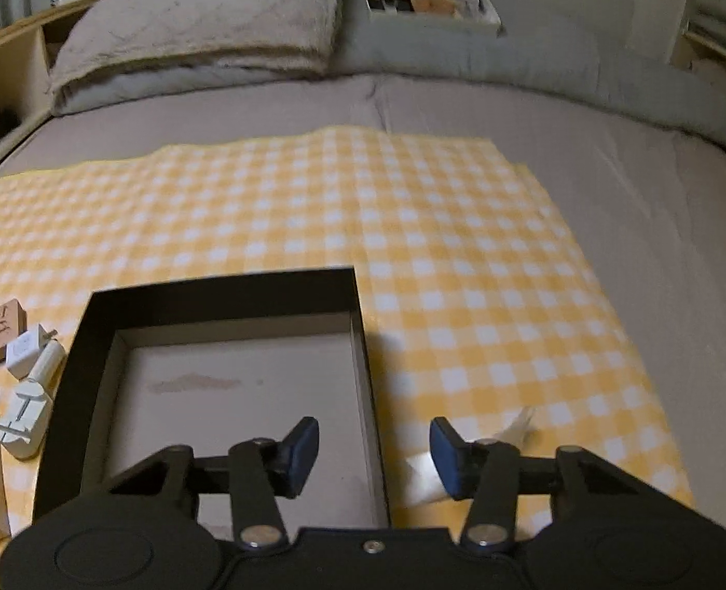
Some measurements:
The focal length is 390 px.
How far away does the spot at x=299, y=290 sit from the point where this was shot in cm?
25.3 cm
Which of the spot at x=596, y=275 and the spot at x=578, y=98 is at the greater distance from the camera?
the spot at x=578, y=98
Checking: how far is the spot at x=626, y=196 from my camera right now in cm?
47.5 cm
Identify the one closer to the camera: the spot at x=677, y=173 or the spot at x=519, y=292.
the spot at x=519, y=292
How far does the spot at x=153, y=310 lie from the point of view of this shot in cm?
25.8 cm
